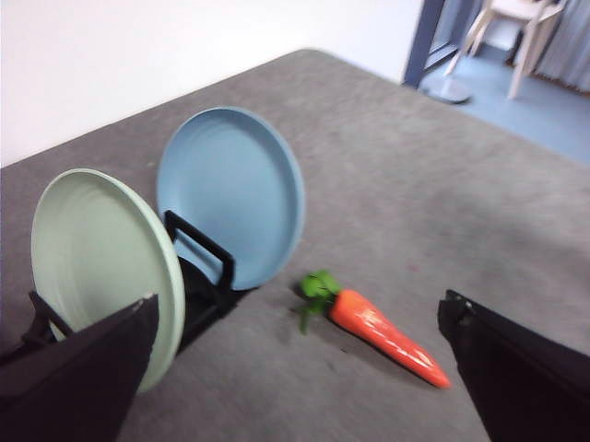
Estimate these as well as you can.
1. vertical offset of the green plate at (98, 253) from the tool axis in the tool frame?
Down 9.8 centimeters
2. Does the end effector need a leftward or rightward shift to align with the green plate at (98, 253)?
Left
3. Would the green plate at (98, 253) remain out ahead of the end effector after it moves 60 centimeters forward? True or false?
False
